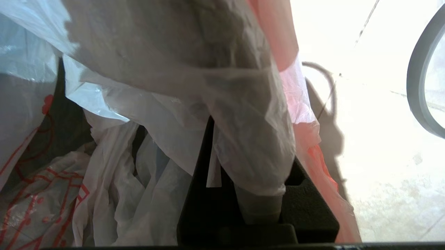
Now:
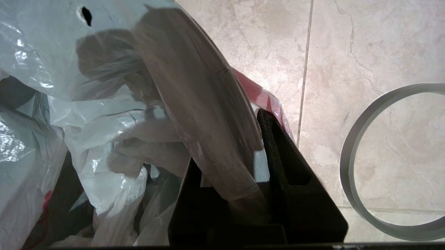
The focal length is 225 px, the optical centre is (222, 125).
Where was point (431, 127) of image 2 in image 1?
out of view
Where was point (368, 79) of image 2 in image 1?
out of view
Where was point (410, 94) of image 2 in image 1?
out of view
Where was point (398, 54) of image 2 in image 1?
out of view
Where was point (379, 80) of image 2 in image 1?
out of view
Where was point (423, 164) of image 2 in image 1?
out of view
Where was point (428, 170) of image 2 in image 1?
out of view
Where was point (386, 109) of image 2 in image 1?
out of view
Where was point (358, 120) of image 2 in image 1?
out of view
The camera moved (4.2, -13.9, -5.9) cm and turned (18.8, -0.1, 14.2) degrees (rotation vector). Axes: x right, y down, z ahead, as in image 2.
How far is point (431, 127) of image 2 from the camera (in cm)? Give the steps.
In image 1: out of view, so can't triangulate
Estimated depth ≈ 30.2 cm
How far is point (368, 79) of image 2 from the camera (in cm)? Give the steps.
In image 1: out of view, so can't triangulate
Estimated depth ≈ 30.0 cm
